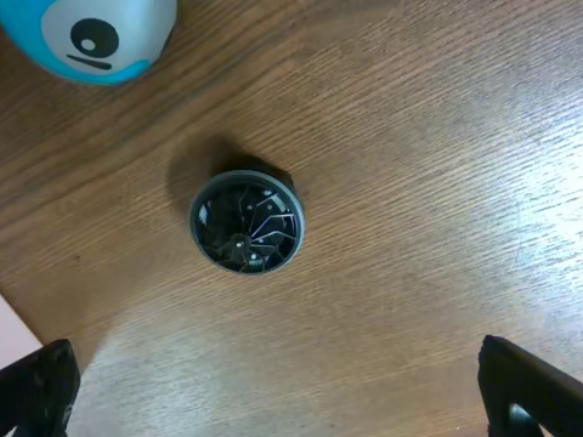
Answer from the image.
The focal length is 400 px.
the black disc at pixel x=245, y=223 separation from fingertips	8.6 centimetres
